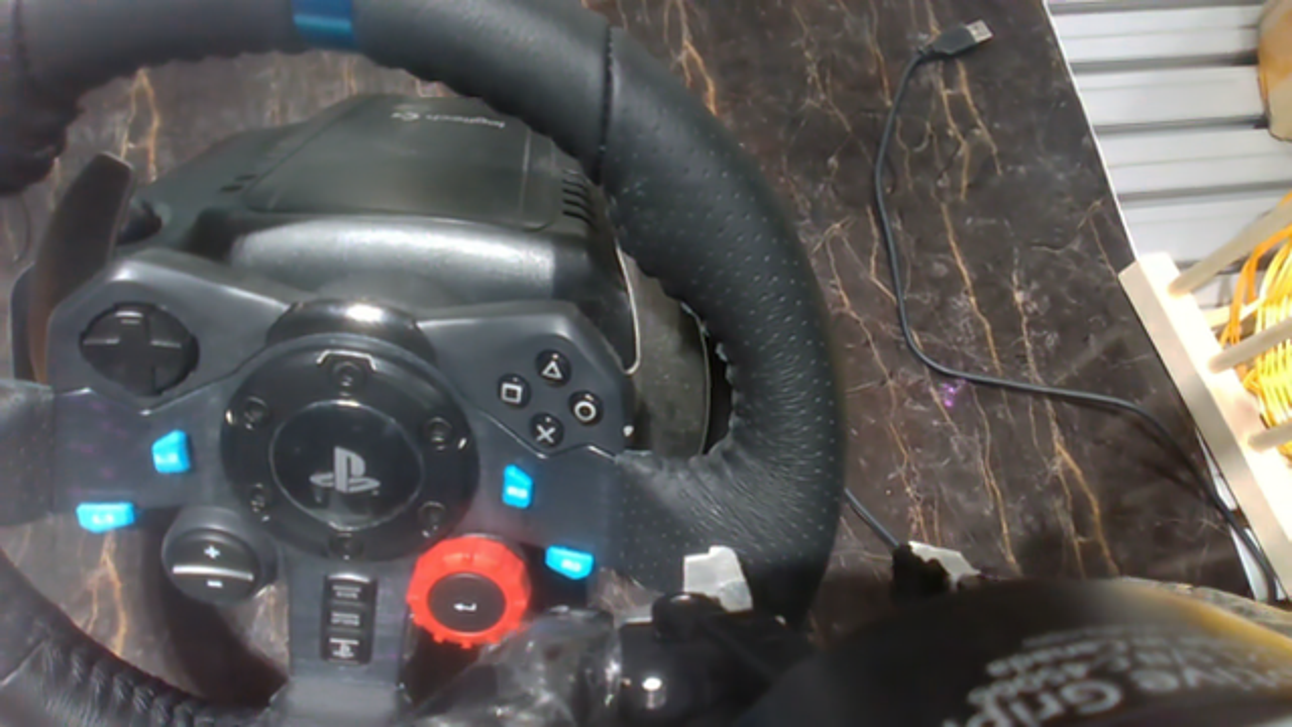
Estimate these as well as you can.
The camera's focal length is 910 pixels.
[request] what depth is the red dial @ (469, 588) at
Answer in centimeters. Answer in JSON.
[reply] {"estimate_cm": 26.7}
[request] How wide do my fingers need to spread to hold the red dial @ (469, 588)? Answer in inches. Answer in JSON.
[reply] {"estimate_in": 1.3}
